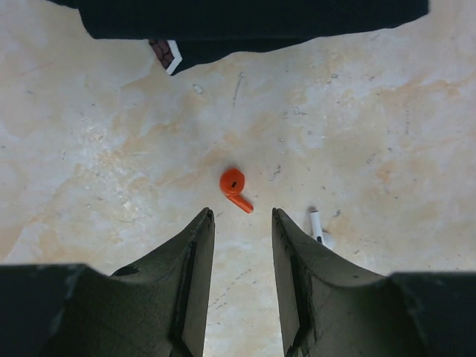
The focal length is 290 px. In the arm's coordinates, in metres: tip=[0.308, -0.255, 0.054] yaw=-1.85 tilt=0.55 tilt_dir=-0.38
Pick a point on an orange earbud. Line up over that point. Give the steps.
Orange earbud: at (232, 181)
Spot straight below the gripper: (241, 192)
Error right in the picture ≈ -0.005 m
Error up in the picture ≈ 0.007 m
Picture right, in the arm's axes = (cos(yaw), sin(yaw)) = (cos(-1.85), sin(-1.85)) = (-0.276, -0.961)
Picture up, in the arm's axes = (-sin(yaw), cos(yaw)) = (0.961, -0.276)
Move = error right · picture right + error up · picture up = -0.005 · (-0.276, -0.961) + 0.007 · (0.961, -0.276) = (0.008, 0.003) m
New position = tip + move = (0.308, -0.255) + (0.008, 0.003) = (0.316, -0.252) m
Length of the move = √(0.008² + 0.003²) = 0.009 m
Lined up before moving (within 0.02 m)? 0.009 < 0.02, so yes
